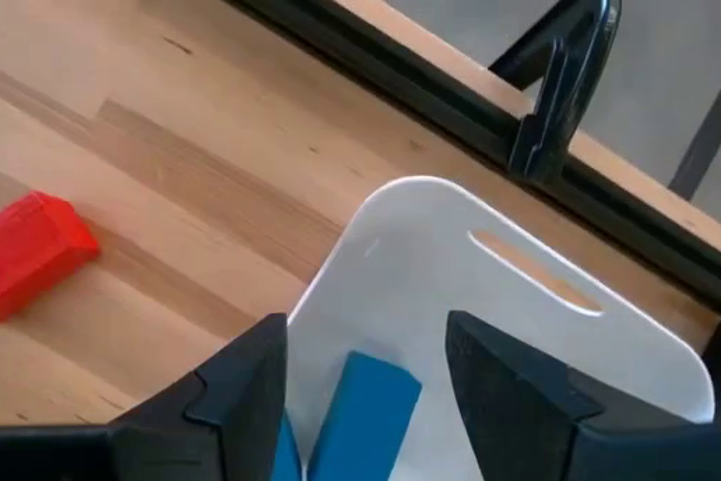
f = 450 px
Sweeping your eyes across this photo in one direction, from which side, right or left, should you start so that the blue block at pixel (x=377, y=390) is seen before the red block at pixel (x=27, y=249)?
Right
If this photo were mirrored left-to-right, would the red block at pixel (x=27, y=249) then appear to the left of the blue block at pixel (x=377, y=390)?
No
